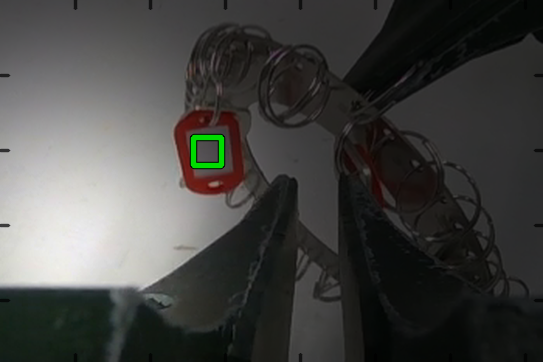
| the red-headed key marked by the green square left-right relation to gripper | Left |
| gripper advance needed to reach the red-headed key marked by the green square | 32 mm |
